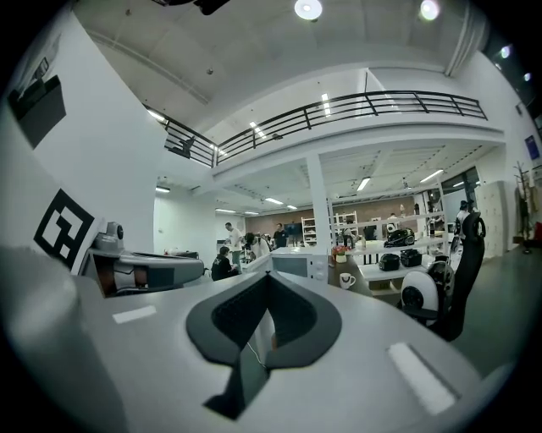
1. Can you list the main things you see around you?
White tabletop, black-and-white marker, office chair, shelves, people, railing, ceiling lights.
2. I want to know how far the point at (347, 279) is from the camera. Roughly is fine.
The camera is 0.7 m from the point at (347, 279).
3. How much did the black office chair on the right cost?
Can't tell from the photo.
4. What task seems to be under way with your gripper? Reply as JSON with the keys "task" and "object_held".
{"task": "unclear, no manipulation evident", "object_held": null}
5. Which object lies further away from the lens, the spot at pixel (252, 263) or the spot at pixel (198, 188)?
The spot at pixel (198, 188) sits farther back.
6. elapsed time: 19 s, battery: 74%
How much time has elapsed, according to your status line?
19 s
